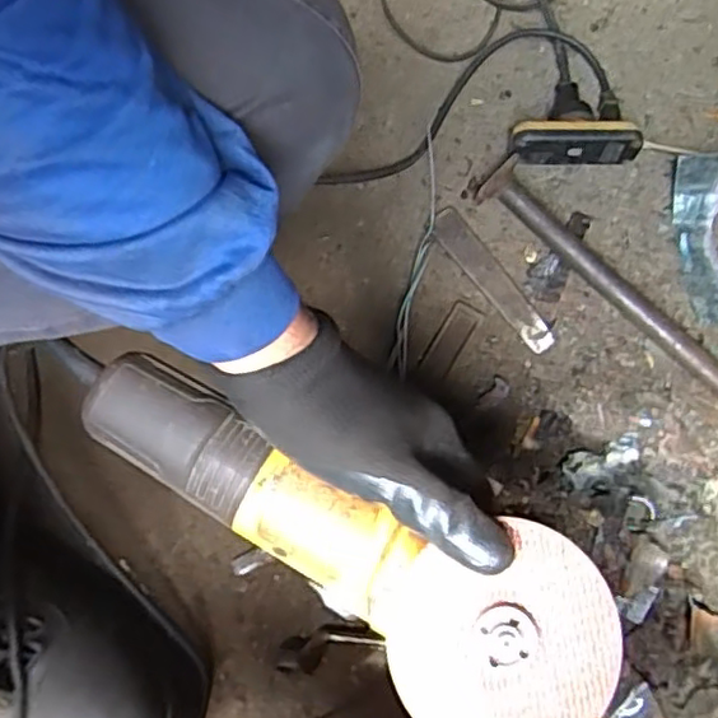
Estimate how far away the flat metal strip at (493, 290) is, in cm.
65.0
